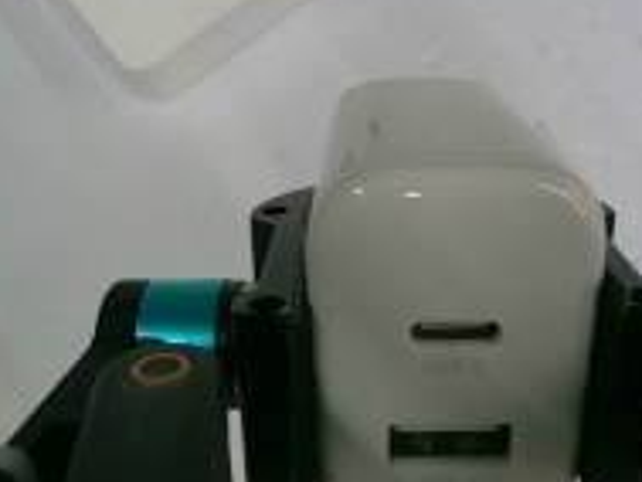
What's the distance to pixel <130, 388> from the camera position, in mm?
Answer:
72 mm.
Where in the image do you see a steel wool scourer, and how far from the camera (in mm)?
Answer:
Not in frame.
